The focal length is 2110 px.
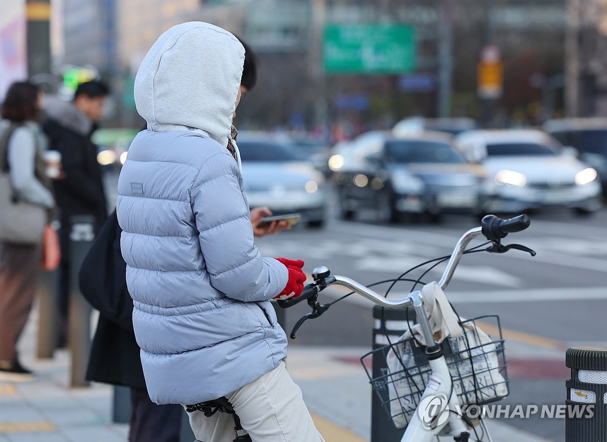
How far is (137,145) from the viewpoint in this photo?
5.95 metres

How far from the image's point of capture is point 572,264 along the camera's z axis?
88.5ft

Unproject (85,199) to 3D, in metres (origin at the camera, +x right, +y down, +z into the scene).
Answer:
(-1.51, -0.15, 14.57)

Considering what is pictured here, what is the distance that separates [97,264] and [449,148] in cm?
3255

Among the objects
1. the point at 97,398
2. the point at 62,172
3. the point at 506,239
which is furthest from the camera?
the point at 506,239

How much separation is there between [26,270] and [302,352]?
2634mm

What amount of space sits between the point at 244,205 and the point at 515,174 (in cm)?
3425

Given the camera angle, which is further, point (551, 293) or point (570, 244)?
point (570, 244)

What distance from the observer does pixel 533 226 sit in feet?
126

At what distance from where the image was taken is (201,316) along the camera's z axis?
18.3 ft

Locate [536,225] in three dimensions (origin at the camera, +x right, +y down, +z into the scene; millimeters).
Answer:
(4267, 83, 38562)

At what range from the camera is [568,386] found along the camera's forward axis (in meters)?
6.53

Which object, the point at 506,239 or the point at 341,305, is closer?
the point at 341,305

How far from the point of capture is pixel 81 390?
1251cm

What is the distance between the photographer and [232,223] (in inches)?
216

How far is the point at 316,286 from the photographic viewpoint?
604 centimetres

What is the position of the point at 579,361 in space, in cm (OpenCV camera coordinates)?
(84, 43, 643)

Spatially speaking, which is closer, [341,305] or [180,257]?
[180,257]

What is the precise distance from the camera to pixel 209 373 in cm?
557

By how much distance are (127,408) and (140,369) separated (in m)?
3.35

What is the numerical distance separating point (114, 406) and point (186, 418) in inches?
105

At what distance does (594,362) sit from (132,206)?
1514 mm

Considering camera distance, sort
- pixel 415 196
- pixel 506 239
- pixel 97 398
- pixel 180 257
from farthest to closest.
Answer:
pixel 415 196
pixel 506 239
pixel 97 398
pixel 180 257
